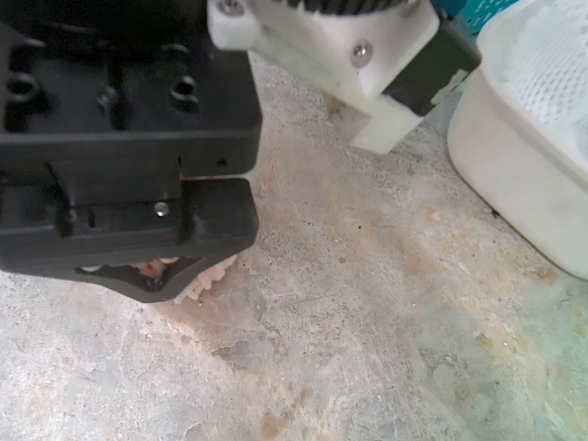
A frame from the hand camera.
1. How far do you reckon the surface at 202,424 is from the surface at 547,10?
30.1 centimetres
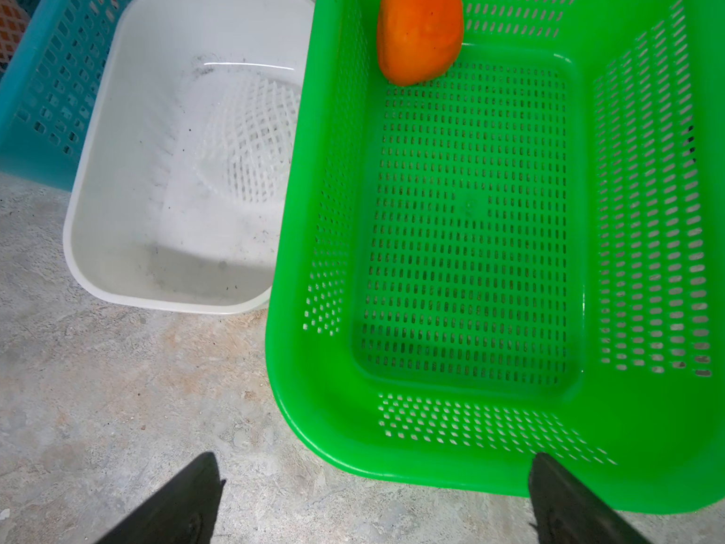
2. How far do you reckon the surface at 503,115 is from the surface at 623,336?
20.3 centimetres
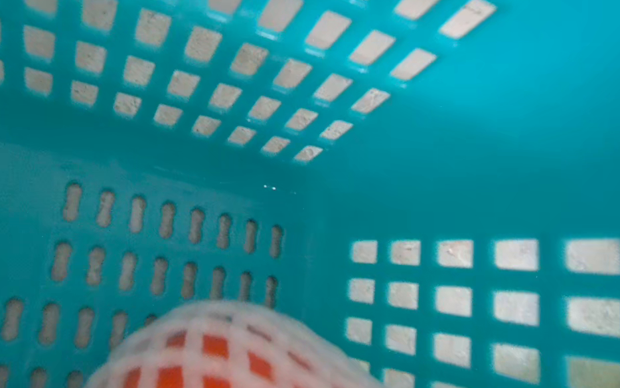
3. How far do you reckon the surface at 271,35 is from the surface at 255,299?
7.6 centimetres
